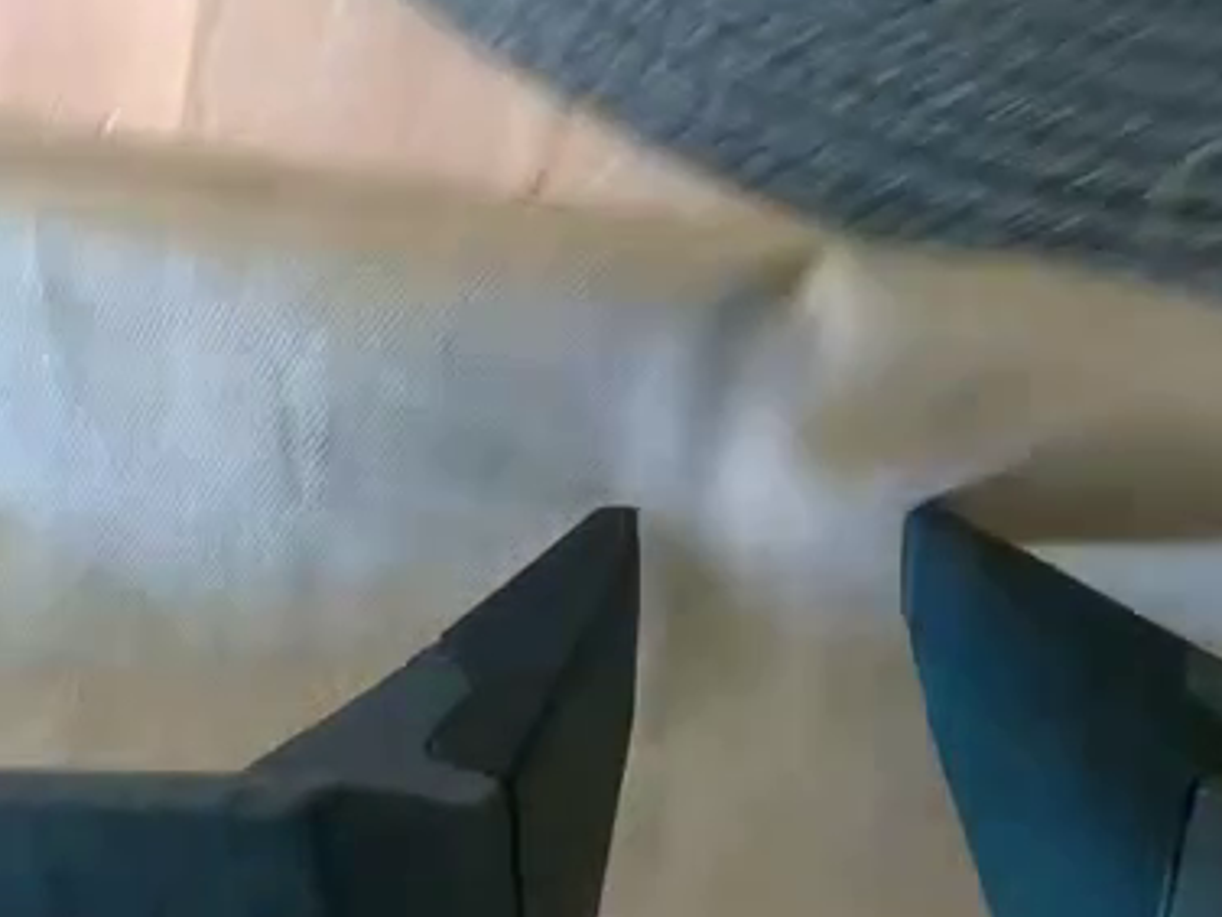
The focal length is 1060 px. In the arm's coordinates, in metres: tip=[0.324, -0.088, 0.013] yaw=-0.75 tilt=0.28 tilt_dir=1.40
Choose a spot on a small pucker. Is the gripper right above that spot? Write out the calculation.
Small pucker: pixel (814, 385)
Going straight down, the gripper lands at: (780, 528)
Gap right in the image ≈ 0.003 m
Gap up in the image ≈ 0.017 m
Image right, in the arm's axes = (cos(yaw), sin(yaw)) = (cos(-0.75), sin(-0.75)) = (0.732, -0.682)
Image up, in the arm's axes = (-sin(yaw), cos(yaw)) = (0.682, 0.732)
Move = gap right · image right + gap up · image up = 0.003 · (0.732, -0.682) + 0.017 · (0.682, 0.732) = (0.014, 0.010) m
Goal = tip + move = (0.324, -0.088) + (0.014, 0.010) = (0.338, -0.078) m
Distance to move = √(0.014² + 0.010²) = 0.017 m
Lined up (within 0.02 m)? 0.017 < 0.02, so yes
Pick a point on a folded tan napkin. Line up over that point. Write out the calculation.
Folded tan napkin: pixel (216, 401)
Going straight down, the gripper lands at: (780, 528)
Gap right in the image ≈ -0.072 m
Gap up in the image ≈ 0.014 m
Image right, in the arm's axes = (cos(yaw), sin(yaw)) = (cos(-0.75), sin(-0.75)) = (0.732, -0.682)
Image up, in the arm's axes = (-sin(yaw), cos(yaw)) = (0.682, 0.732)
Move = gap right · image right + gap up · image up = -0.072 · (0.732, -0.682) + 0.014 · (0.682, 0.732) = (-0.043, 0.059) m
Goal = tip + move = (0.324, -0.088) + (-0.043, 0.059) = (0.281, -0.029) m
Distance to move = √((-0.043)² + 0.059²) = 0.073 m
Already lined up (within 0.02 m)? 0.073 ≥ 0.02, so no
